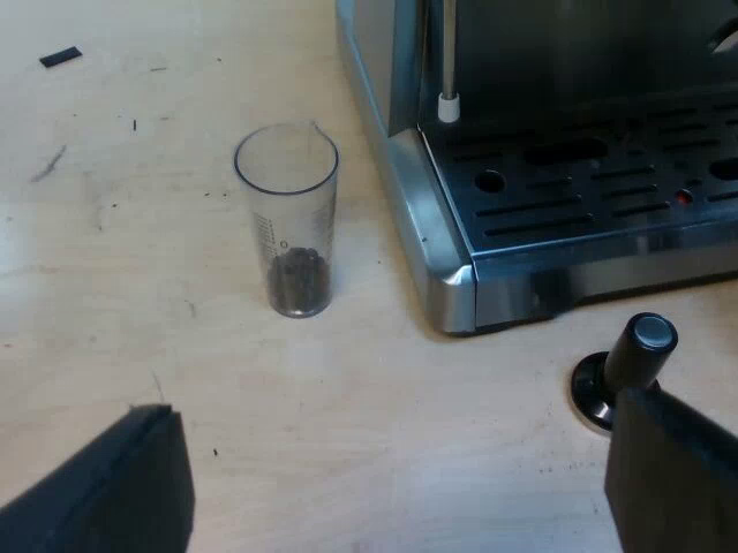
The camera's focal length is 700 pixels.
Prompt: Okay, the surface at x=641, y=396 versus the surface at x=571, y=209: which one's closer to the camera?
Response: the surface at x=641, y=396

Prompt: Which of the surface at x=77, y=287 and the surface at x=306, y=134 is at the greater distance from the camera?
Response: the surface at x=77, y=287

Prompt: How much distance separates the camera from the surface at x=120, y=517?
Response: about 92 mm

